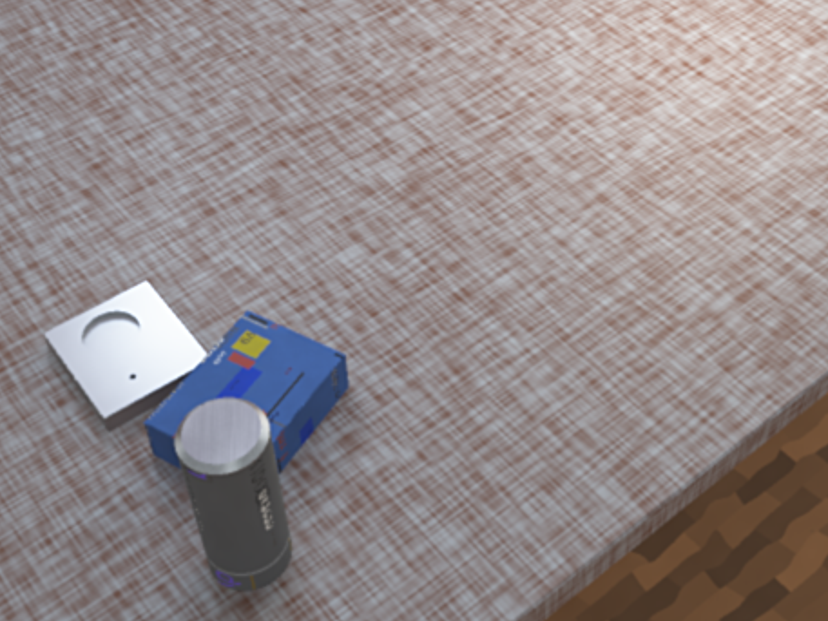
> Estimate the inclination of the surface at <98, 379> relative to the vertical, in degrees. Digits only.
90
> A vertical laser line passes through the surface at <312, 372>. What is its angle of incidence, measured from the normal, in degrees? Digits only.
0
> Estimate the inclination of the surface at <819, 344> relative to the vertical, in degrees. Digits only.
90
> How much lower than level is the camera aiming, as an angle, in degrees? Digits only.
48
